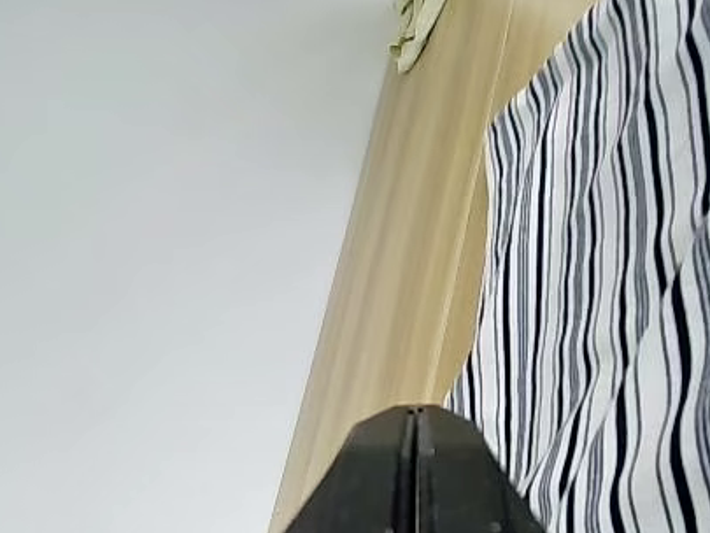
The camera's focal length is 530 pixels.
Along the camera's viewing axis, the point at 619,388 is 19.3 centimeters out.
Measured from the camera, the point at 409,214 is 54.3 centimeters away.
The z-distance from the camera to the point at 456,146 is 47.9 centimeters.
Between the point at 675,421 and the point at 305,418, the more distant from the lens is the point at 305,418.
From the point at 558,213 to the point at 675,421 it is 14.8 centimeters.
